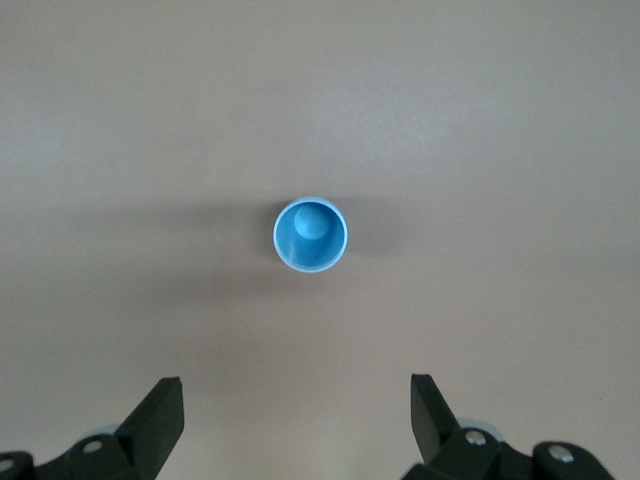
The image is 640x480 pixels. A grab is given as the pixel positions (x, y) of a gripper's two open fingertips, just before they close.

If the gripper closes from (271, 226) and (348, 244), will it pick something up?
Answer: Yes

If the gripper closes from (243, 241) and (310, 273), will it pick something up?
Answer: No

